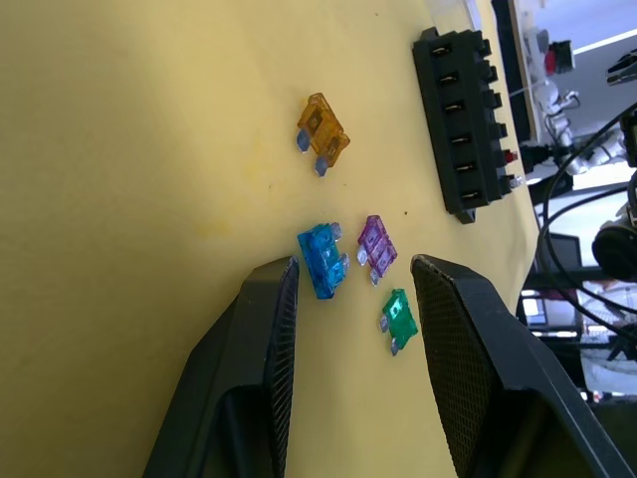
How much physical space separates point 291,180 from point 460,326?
5.9 centimetres

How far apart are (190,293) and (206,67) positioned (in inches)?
2.00

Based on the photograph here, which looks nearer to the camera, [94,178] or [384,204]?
[94,178]

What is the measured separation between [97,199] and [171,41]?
3.9 centimetres

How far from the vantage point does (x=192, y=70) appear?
3.31 inches

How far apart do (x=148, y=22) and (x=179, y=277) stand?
0.169 ft

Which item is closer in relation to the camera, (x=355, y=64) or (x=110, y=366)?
(x=110, y=366)

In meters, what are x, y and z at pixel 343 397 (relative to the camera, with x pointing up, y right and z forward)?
(-0.045, 0.007, 0.109)

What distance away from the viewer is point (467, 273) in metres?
0.079

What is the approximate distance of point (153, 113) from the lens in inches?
2.95

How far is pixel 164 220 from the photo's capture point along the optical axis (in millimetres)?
74

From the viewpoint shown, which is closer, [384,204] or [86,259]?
[86,259]

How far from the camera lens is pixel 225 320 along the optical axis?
0.238 feet

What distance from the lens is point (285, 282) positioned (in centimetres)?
7.9

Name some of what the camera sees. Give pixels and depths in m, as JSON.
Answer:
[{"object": "purple fuse", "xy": [375, 246], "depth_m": 0.136}, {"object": "green fuse", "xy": [400, 318], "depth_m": 0.141}, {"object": "blue fuse", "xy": [322, 261], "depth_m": 0.105}, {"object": "orange fuse", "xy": [322, 131], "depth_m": 0.116}]

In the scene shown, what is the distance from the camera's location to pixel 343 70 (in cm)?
13.9

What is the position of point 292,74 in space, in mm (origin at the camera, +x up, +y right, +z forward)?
(47, -8, 113)

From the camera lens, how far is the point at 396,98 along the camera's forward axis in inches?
7.12
